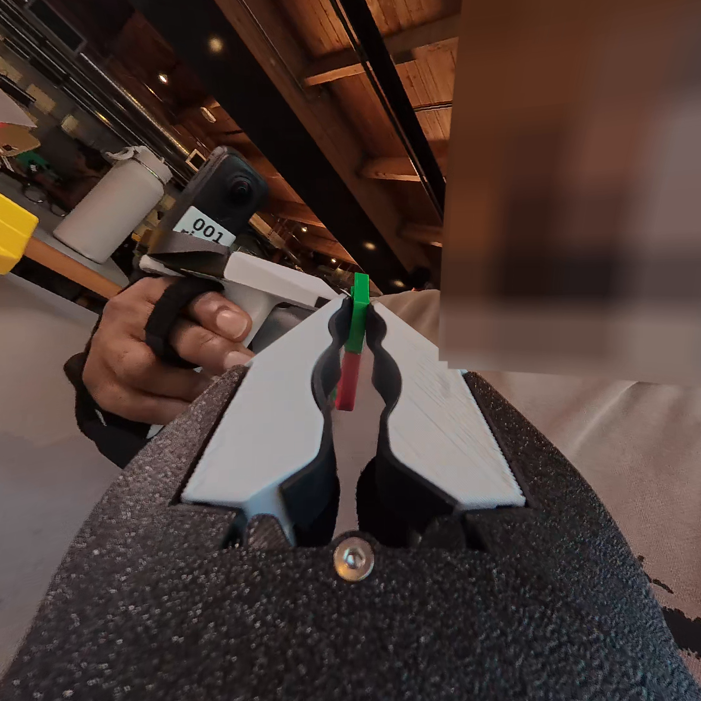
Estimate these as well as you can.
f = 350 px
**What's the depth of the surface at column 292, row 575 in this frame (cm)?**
5.1

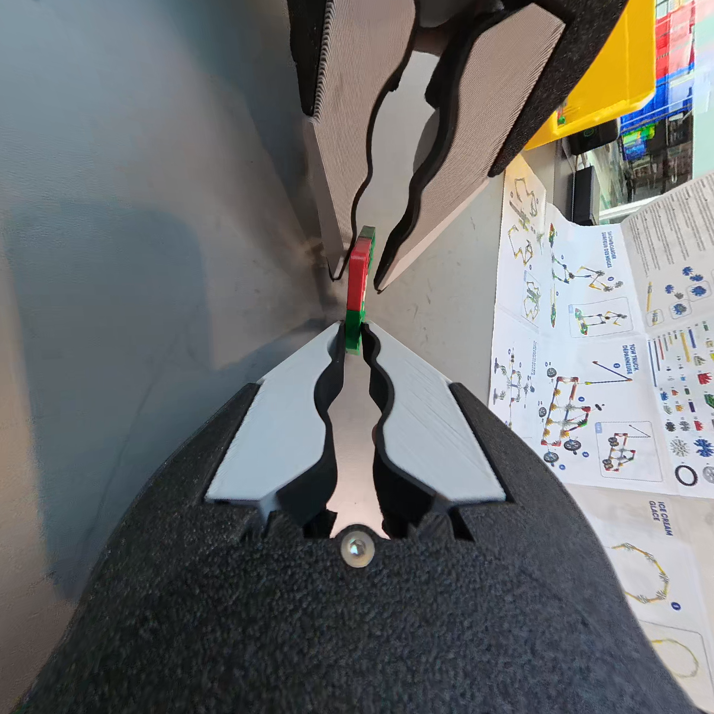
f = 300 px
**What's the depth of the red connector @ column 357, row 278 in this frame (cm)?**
12.1

